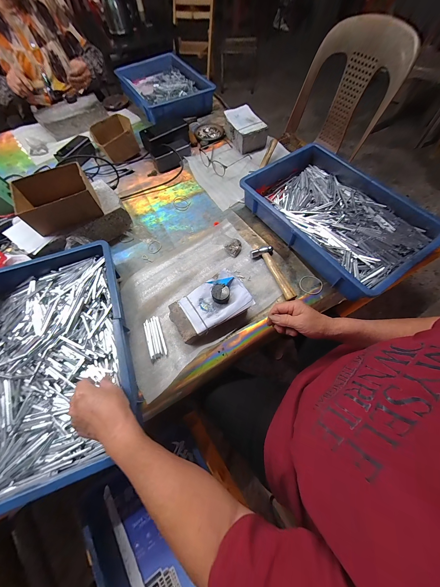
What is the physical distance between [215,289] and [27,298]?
40.8 cm

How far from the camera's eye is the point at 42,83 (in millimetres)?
696

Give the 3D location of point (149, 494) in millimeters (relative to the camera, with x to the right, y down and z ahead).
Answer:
(-83, 238, 241)

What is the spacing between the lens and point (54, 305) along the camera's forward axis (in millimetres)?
433

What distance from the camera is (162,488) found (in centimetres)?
24.0

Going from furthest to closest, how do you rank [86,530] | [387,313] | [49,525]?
[387,313] → [49,525] → [86,530]

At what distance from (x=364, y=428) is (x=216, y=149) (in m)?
0.828

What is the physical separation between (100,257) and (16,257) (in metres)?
0.252

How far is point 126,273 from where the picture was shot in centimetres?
52.5

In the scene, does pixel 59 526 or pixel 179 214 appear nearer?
pixel 179 214

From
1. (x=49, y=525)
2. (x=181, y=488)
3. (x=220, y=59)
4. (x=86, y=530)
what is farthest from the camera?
(x=220, y=59)

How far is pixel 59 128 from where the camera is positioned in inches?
28.58

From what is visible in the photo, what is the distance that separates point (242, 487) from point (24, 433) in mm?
678

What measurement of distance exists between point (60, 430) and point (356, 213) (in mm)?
769

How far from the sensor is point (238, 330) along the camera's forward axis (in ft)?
1.474

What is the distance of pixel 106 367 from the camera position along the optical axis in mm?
399

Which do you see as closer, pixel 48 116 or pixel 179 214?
pixel 179 214

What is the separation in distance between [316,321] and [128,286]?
0.412m

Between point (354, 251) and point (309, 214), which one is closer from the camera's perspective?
point (354, 251)

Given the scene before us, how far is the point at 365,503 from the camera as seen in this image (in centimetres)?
16.2

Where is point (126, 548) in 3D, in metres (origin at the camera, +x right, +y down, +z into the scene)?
(-0.220, 0.601, 0.480)

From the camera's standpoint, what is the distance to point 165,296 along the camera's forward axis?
1.581 feet

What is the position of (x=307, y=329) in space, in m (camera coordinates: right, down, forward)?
(0.149, 0.060, 0.345)
